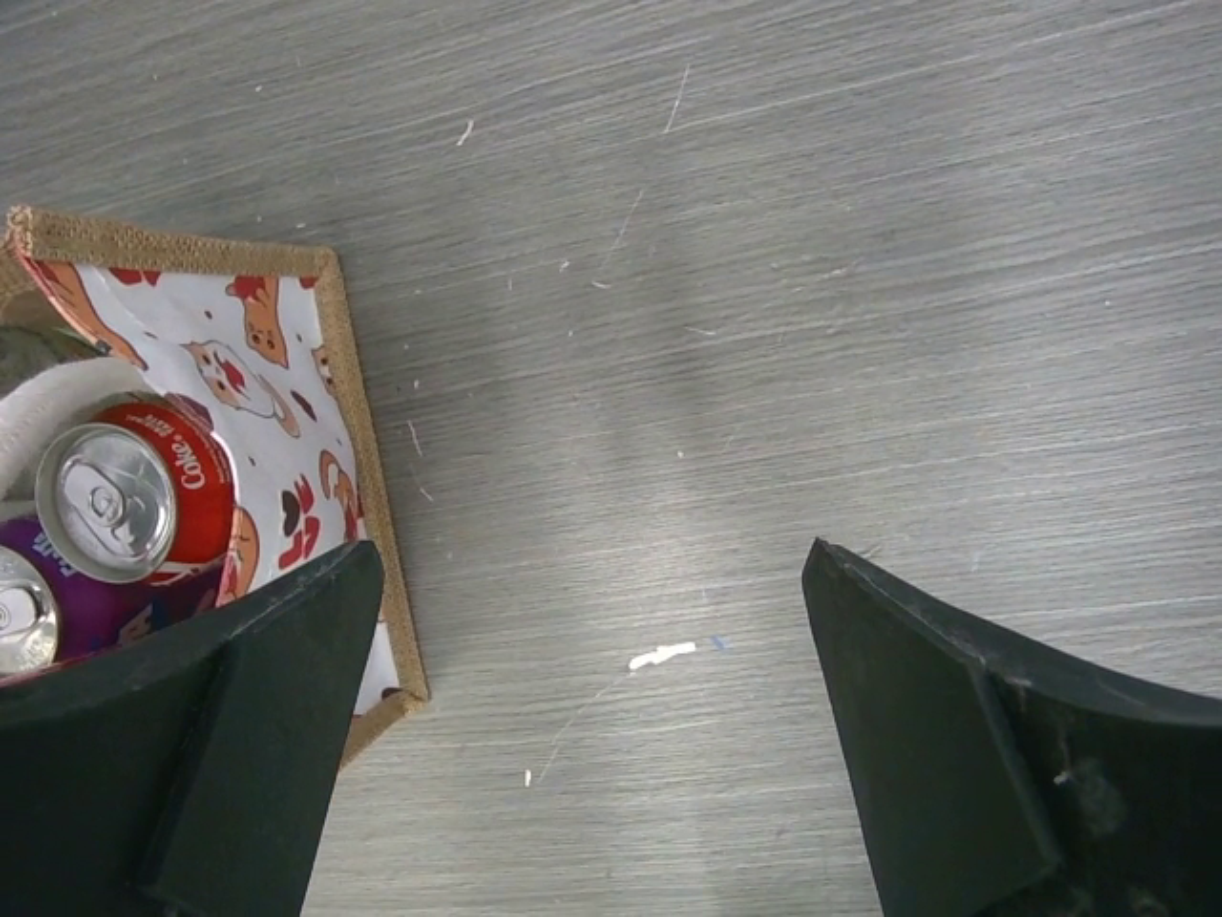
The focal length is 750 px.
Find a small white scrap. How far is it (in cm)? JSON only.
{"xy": [673, 650], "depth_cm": 33.9}
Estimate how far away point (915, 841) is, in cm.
9.8
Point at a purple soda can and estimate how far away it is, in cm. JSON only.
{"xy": [62, 616], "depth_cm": 25.8}
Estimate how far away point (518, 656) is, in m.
0.353
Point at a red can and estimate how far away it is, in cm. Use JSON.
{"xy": [134, 491], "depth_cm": 24.5}
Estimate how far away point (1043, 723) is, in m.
0.069
